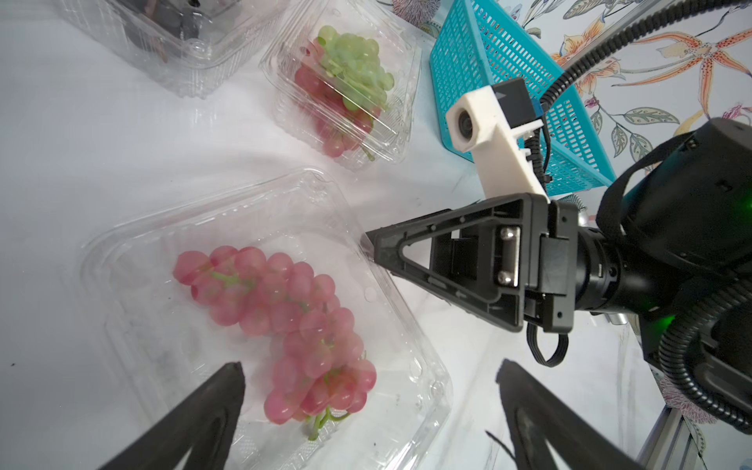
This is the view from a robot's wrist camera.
- What is the separation between the fingertips and the container at x=163, y=343? Measure in mm.
- 134 mm
